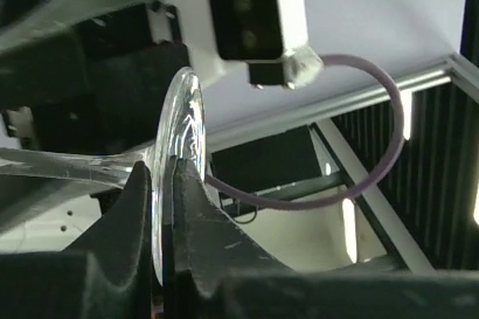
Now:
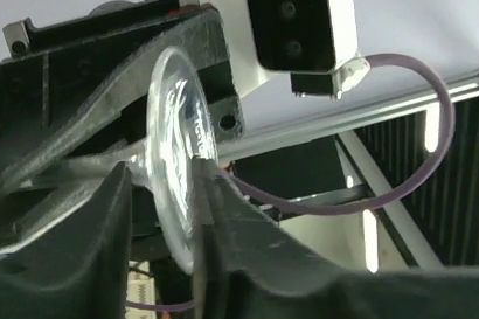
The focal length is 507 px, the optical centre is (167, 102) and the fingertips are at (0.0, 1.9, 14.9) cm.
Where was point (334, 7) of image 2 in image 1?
[283, 1]
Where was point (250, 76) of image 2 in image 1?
[210, 67]
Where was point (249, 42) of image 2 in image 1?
[209, 34]
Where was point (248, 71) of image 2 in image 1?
[208, 62]
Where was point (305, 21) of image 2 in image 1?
[258, 13]
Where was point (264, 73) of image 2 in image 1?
[223, 63]
